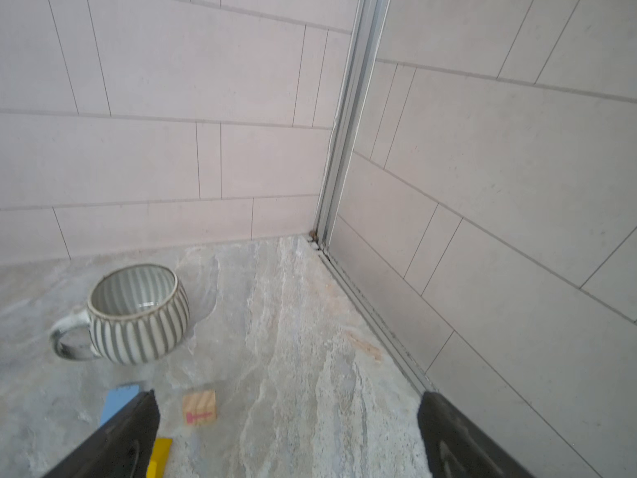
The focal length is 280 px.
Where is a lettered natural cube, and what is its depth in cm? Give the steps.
Location: (199, 406)
Opposite edges: (182, 409), (216, 405)
Span in pixels = √((216 − 182)² + (409 − 405)²) = 34 px
Physical span ≈ 3.0 cm
Depth = focal length × physical span / span in pixels = 280 × 3.0 / 34 = 24.7 cm
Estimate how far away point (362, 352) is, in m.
0.37
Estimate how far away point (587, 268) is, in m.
0.24
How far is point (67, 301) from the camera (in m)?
0.37
